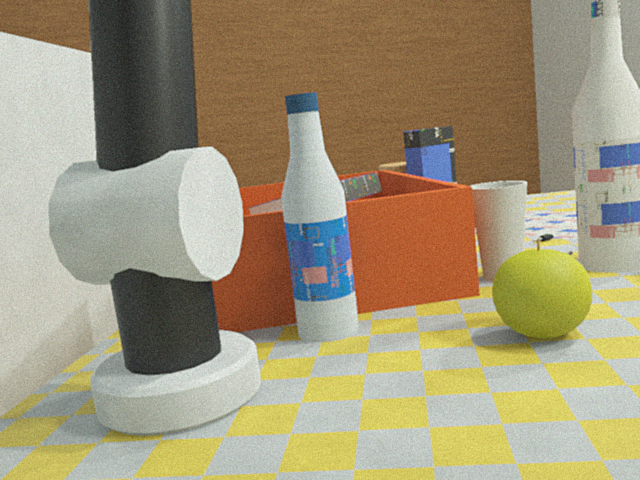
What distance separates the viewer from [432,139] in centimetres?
103.0

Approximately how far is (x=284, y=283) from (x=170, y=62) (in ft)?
0.89

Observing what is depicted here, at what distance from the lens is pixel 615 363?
0.45 metres

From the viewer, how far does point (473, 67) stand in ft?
12.53

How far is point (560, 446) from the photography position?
1.142 feet

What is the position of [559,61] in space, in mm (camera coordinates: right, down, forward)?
(1531, -1141, 3832)

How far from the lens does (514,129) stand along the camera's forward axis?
4.01 meters

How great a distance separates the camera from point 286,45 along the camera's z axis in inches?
129.25

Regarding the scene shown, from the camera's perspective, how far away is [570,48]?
373.8 cm

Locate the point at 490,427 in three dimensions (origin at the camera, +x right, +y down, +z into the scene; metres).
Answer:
(0.108, 0.118, 0.378)

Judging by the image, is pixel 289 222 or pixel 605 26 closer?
pixel 289 222

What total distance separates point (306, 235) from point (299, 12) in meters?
3.01

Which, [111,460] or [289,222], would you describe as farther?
[289,222]

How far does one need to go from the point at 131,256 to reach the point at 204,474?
152 mm

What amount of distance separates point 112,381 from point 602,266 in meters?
0.54

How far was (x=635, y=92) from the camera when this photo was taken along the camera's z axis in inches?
25.77

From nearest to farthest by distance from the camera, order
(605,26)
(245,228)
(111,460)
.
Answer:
(111,460) → (245,228) → (605,26)
